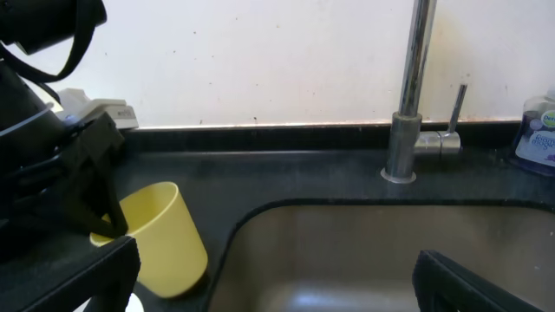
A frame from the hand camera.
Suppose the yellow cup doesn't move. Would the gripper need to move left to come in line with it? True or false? True.
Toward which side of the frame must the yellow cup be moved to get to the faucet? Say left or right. Right.
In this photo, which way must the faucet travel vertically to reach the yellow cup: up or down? Down.
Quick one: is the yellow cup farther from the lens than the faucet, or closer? Closer.
